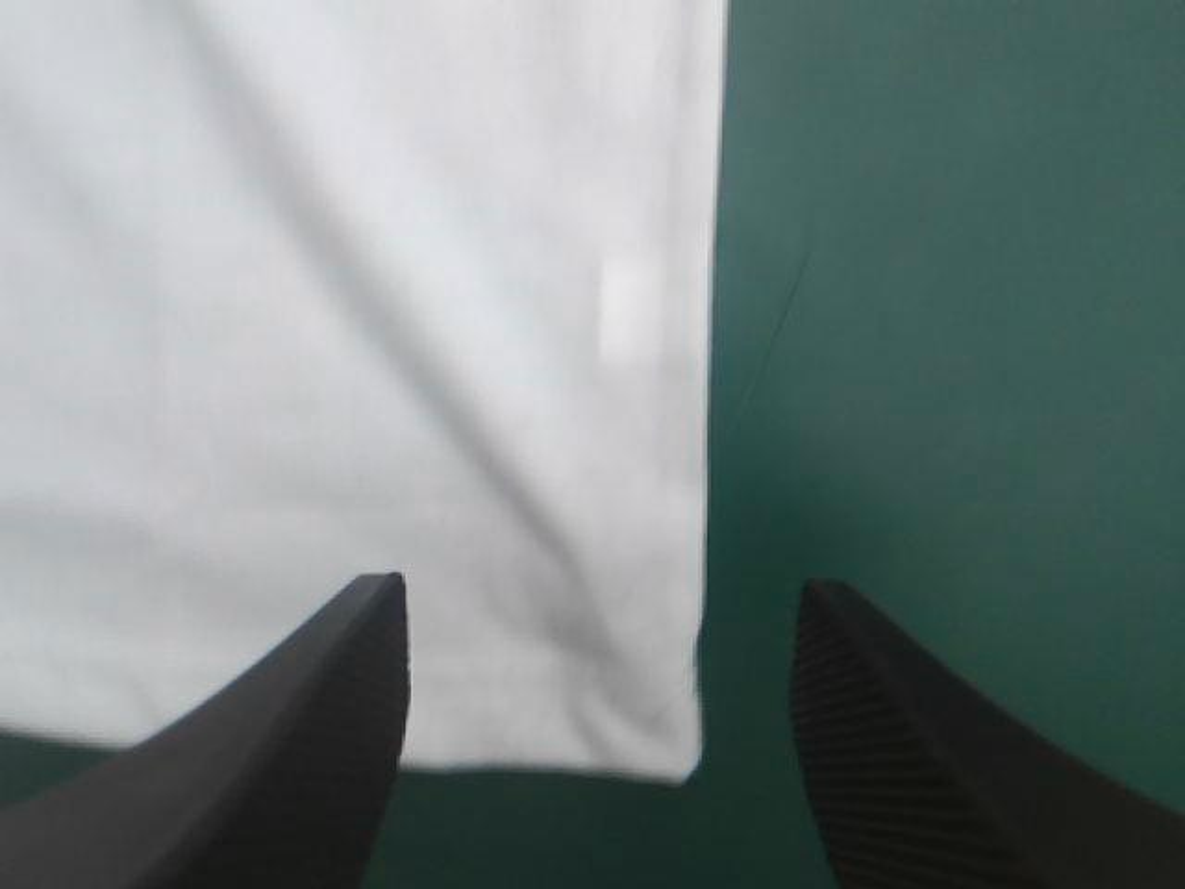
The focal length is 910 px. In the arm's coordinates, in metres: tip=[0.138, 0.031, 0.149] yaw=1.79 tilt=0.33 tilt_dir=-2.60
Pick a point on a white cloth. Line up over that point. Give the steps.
White cloth: at (356, 267)
Where the gripper would land: (634, 534)
Gap right in the image ≈ -0.062 m
Gap up in the image ≈ 0.056 m
Image right, in the arm's axes = (cos(yaw), sin(yaw)) = (cos(1.79), sin(1.79)) = (-0.217, 0.976)
Image up, in the arm's axes = (-sin(yaw), cos(yaw)) = (-0.976, -0.217)
Move = gap right × image right + gap up × image up = -0.062 × (-0.217, 0.976) + 0.056 × (-0.976, -0.217) = (-0.041, -0.073) m
Goal = tip + move = (0.138, 0.031) + (-0.041, -0.073) = (0.097, -0.042) m
Distance to move = √((-0.041)² + (-0.073)²) = 0.084 m
Already lined up (within 0.02 m)? 0.084 ≥ 0.02, so no
